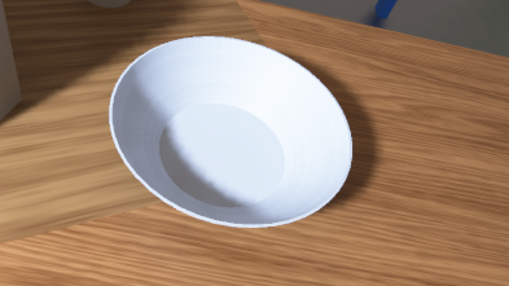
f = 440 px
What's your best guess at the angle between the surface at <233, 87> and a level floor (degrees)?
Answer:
46
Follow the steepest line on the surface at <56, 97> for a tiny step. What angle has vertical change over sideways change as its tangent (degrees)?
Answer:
0
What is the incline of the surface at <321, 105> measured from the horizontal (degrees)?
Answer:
56
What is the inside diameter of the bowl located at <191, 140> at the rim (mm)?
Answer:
146
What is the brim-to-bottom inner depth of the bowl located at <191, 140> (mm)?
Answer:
36
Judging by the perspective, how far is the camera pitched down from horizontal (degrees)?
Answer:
49
